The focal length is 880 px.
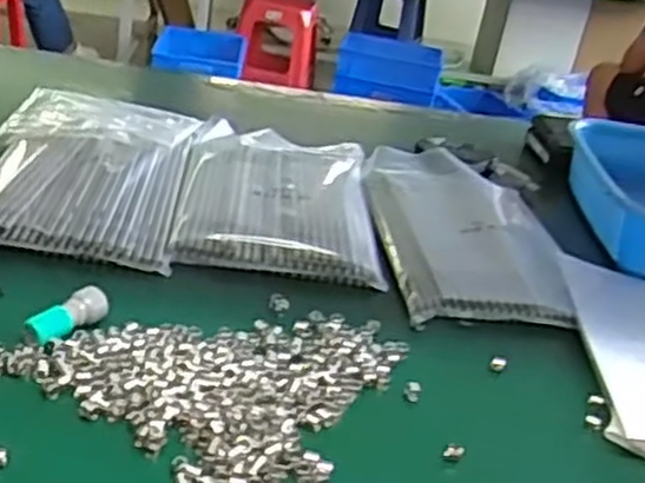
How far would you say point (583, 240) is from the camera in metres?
1.01

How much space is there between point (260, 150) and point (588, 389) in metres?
0.45

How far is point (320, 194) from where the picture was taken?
0.88 m

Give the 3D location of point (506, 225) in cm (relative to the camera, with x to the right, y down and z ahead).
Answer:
(18.3, -1.6, 88.0)

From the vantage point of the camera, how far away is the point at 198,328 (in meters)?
0.64

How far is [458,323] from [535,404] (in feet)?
0.38

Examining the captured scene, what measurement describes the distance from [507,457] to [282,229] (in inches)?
11.96

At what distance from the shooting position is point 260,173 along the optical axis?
0.90 meters

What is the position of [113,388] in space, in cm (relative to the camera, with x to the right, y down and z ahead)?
(-13.4, 9.4, 55.8)

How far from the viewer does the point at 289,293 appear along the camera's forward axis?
2.362 ft

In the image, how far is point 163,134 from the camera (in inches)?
36.75

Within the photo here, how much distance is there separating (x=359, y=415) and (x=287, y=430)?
64 mm

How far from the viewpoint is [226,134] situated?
0.99 metres

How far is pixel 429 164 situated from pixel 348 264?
274mm

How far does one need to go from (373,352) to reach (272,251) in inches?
5.96

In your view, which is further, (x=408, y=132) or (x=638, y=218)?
(x=408, y=132)

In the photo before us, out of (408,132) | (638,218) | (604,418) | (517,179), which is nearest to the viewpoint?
(604,418)

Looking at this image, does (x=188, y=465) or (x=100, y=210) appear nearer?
(x=188, y=465)

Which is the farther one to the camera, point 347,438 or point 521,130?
point 521,130

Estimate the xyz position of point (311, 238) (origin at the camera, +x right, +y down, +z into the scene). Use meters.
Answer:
(-0.010, -0.003, 0.784)

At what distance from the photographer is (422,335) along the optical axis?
70.4 cm

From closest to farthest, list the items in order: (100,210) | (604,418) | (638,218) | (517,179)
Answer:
(604,418), (100,210), (638,218), (517,179)

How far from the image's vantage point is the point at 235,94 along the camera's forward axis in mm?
1173
